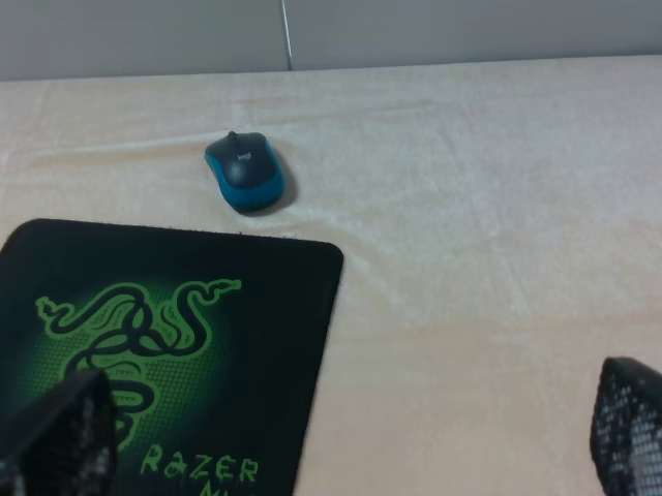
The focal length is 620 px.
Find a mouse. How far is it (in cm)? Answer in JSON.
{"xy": [242, 160], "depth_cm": 51.1}
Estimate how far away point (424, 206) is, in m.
0.520
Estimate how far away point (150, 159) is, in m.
0.578
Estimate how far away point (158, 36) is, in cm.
63.7
